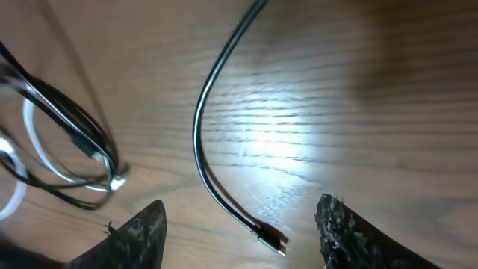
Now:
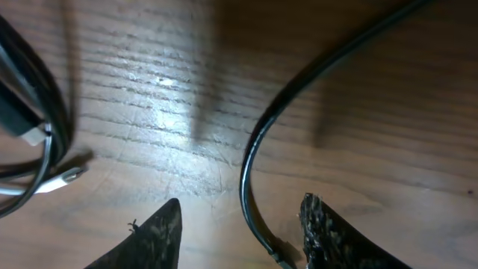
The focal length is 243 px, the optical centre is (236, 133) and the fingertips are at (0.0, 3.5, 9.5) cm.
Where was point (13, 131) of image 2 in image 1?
[87, 154]
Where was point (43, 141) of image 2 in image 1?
[102, 159]
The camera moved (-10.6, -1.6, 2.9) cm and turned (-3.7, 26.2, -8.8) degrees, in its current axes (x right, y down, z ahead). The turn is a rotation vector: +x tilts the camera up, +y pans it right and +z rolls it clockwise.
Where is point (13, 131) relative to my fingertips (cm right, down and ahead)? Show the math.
Same point in image 1: (87, 154)
Lens distortion: small
Without the rotation = (87, 154) rotated by (3.7, -26.2, 8.8) degrees = (-149, 97)
Parallax in x = -149 - 13 = -162 px
Pixels from centre = -149 - 236 = -385 px
Depth = (focal length * move right - pixels from centre * move ahead) / parallax = (243 * (-10.6) - (-385) * 2.9) / (-162) = (-2575.8 - (-1116.5)) / (-162) = -1459.3 / (-162) = 9.0 cm
Right of the camera = (x - centre x) * depth / focal length = (13 - 236) * 9.0 / 243 = -8.3 cm
Down from the camera = (y - centre y) * depth / focal length = (131 - 133) * 9.0 / 243 = -0.1 cm
From the fingertips = (right, down, depth) - fingertips = (-8.3, -0.1, 9.0) - (0.0, 3.5, 9.5) = (-8.3, -3.6, -0.5) cm
Is that point where the fingertips would close? no
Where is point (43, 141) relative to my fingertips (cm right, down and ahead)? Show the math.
Same point in image 1: (102, 159)
Lens distortion: small
Without the rotation = (102, 159) rotated by (3.7, -26.2, 8.8) degrees = (-114, 109)
Parallax in x = -114 - 43 = -157 px
Pixels from centre = -114 - 236 = -350 px
Depth = (focal length * move right - pixels from centre * move ahead) / parallax = (243 * (-10.6) - (-350) * 2.9) / (-157) = (-2575.8 - (-1015)) / (-157) = -1560.8 / (-157) = 9.9 cm
Right of the camera = (x - centre x) * depth / focal length = (43 - 236) * 9.9 / 243 = -7.9 cm
Down from the camera = (y - centre y) * depth / focal length = (141 - 133) * 9.9 / 243 = 0.3 cm
From the fingertips = (right, down, depth) - fingertips = (-7.9, 0.3, 9.9) - (0.0, 3.5, 9.5) = (-7.9, -3.2, 0.4) cm
Is that point where the fingertips would close? no
